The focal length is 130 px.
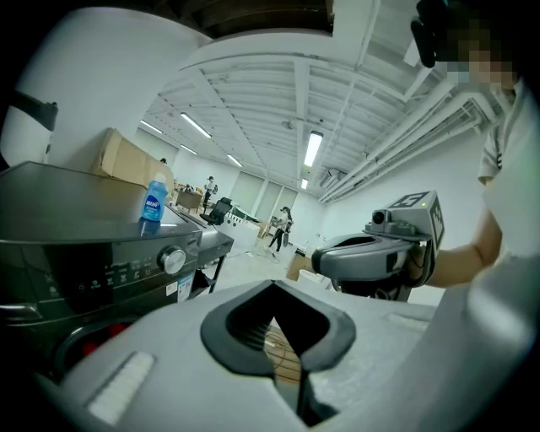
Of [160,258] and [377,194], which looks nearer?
[160,258]

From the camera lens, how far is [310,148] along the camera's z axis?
1.911m

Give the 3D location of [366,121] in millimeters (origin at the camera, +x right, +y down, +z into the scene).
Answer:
(1246, -1244, 1180)

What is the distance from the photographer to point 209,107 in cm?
204.0

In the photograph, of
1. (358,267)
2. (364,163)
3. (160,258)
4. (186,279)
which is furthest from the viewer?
(364,163)

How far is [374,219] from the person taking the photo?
0.153 m

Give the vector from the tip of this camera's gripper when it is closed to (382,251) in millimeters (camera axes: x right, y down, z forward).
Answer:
(96, -21, -16)

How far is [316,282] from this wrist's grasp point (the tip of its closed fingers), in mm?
2304

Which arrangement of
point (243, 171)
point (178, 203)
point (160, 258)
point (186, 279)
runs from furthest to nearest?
1. point (243, 171)
2. point (178, 203)
3. point (186, 279)
4. point (160, 258)

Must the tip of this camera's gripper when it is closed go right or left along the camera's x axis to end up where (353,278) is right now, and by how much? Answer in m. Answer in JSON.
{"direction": "right", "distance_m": 0.069}

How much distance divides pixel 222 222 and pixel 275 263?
67.06 inches

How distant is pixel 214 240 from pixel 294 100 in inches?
80.85

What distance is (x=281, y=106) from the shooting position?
1.619m

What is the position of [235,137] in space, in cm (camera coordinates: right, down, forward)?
(-97.2, -222.8, 311.4)

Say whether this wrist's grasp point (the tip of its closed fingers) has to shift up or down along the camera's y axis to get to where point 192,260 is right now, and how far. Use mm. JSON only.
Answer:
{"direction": "down", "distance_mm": 60}

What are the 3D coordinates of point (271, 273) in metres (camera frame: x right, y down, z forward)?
(0.008, 1.153, 2.447)

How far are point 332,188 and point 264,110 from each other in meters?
2.585

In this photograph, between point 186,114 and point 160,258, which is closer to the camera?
point 160,258

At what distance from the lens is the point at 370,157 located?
134.4 cm

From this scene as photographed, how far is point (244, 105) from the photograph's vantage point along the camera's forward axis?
6.017ft

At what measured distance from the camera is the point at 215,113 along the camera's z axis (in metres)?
2.233

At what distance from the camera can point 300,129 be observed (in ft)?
5.855

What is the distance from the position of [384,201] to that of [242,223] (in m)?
3.060

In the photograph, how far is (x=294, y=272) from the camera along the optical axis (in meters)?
2.470

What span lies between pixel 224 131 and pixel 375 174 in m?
3.666

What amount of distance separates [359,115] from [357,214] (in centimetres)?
172.9

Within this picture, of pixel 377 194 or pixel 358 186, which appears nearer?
pixel 377 194
